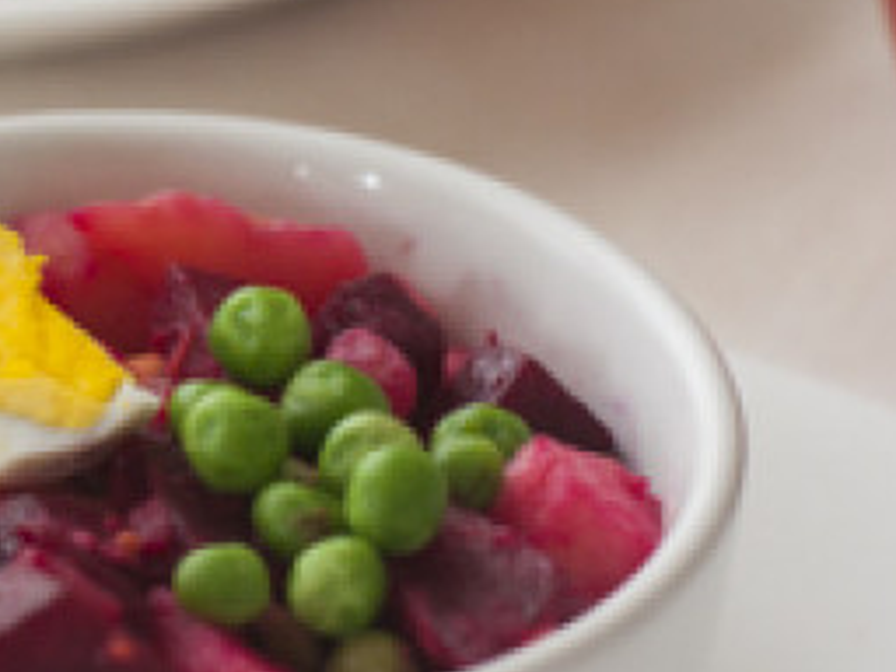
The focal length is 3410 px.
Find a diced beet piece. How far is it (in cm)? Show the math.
Pixel: (176, 236)
Opposite edges: (29, 250), (362, 250)
Size in the image = 362 - 29 = 333 px
Actual size ≈ 3.5 cm
Depth = focal length × actual size / size in the image = 3410 × 3.5 / 333 = 35.8 cm
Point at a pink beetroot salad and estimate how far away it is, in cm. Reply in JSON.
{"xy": [148, 502], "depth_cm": 32.2}
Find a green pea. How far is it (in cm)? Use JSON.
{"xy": [236, 439], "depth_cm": 31.5}
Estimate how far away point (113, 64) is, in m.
0.543
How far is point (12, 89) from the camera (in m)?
0.533
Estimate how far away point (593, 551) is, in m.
0.314
